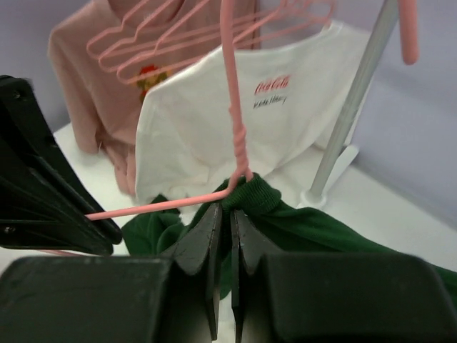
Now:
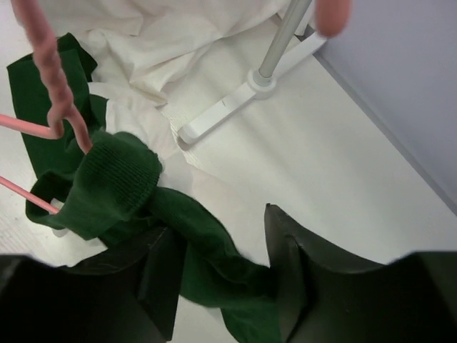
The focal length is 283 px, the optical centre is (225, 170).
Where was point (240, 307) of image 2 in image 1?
moved
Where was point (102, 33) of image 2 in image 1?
[181, 188]
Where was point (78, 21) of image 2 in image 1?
[164, 183]
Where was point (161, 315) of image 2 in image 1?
on the gripper
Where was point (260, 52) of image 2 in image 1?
[305, 173]
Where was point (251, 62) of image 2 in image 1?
[300, 183]
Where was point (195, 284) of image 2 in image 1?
moved
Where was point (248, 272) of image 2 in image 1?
moved
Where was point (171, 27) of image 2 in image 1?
[231, 171]
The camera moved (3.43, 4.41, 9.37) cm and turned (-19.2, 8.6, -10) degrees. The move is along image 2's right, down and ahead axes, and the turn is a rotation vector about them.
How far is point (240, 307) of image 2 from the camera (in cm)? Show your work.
In image 1: it moved, so can't triangulate
Estimated depth ≈ 14.6 cm
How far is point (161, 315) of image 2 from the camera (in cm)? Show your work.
In image 1: it moves with the camera, so can't triangulate
Estimated depth ≈ 9.3 cm
